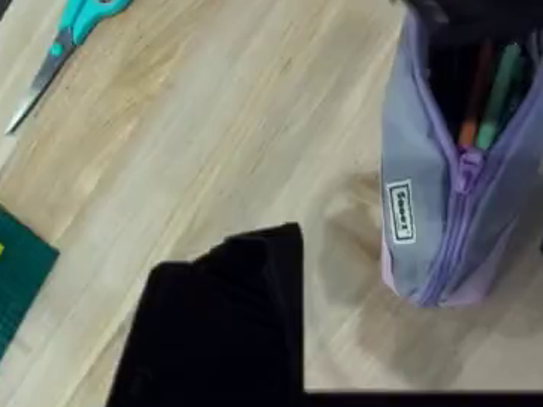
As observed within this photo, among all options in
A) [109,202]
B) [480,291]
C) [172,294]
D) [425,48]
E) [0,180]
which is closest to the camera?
[172,294]

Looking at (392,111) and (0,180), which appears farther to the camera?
(0,180)

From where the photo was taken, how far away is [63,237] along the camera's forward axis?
0.483 metres

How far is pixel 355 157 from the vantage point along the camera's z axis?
15.88 inches

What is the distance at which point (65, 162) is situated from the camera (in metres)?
0.486

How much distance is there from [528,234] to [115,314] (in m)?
0.329

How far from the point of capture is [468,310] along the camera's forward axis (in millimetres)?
373

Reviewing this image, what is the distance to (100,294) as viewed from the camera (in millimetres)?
469

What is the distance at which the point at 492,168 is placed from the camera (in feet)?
0.926

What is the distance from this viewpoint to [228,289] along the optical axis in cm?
15.7

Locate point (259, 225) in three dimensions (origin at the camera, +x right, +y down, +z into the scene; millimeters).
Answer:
(-9, 17, 426)

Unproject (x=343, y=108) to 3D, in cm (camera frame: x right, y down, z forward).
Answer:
(5.5, -7.2, 40.8)

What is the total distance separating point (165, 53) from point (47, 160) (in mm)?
144

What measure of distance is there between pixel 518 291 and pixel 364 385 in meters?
0.128

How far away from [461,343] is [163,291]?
28.2 cm

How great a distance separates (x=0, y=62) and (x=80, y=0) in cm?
10.3

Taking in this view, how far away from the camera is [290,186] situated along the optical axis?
1.373 ft

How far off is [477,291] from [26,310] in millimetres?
378

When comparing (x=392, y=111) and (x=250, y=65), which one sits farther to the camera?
(x=250, y=65)

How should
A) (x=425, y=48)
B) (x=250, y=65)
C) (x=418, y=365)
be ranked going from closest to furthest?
(x=425, y=48) → (x=418, y=365) → (x=250, y=65)

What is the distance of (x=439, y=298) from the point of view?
13.17 inches

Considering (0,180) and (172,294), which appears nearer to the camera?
(172,294)

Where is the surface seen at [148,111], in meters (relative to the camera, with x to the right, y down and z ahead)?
(-0.102, -0.077, 0.461)
